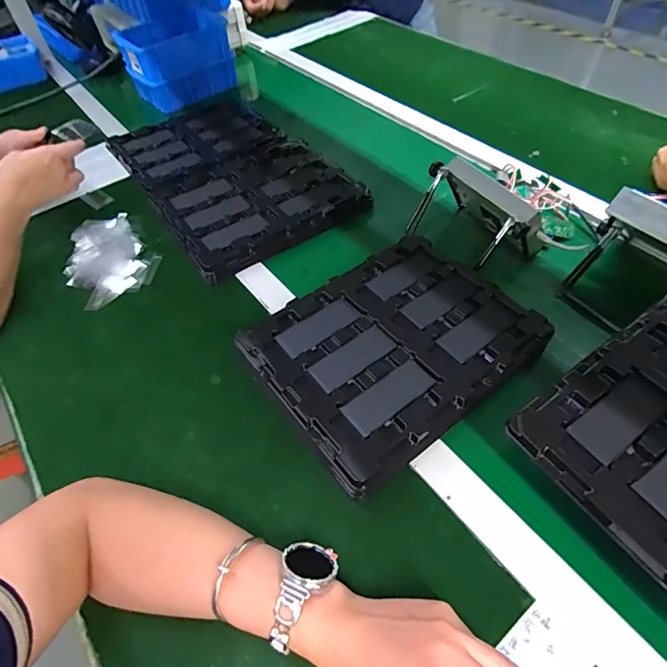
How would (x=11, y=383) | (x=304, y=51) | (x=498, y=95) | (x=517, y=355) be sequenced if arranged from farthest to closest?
1. (x=304, y=51)
2. (x=498, y=95)
3. (x=11, y=383)
4. (x=517, y=355)

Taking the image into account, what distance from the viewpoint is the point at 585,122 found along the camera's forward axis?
75.0 centimetres

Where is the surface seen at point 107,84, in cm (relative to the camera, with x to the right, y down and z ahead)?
(-56.4, -62.0, 107.5)

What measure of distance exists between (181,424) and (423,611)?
29.1 cm

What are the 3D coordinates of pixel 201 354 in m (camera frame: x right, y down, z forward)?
(-0.157, 0.025, 0.510)

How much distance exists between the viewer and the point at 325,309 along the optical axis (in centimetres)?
49.9

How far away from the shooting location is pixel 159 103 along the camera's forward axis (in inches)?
35.30

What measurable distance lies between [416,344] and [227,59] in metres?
0.789

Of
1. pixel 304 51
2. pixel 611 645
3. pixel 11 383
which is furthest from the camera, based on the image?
pixel 304 51

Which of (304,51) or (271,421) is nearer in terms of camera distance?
(271,421)

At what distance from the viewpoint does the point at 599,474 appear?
0.331 metres

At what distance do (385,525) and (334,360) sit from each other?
0.542ft

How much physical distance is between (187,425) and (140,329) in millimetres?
155

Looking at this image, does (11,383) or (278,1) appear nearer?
(11,383)

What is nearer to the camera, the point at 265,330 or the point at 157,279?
the point at 265,330

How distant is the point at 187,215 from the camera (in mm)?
637

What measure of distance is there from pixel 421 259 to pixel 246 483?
330mm

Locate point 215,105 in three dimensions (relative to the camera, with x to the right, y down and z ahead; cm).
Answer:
(-24.2, -46.7, 88.6)

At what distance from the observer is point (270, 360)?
1.507ft

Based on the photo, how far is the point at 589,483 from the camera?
1.070 feet

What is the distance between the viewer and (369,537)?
1.244 ft

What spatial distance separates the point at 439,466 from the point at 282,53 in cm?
109.3

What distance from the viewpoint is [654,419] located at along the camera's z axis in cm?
35.6
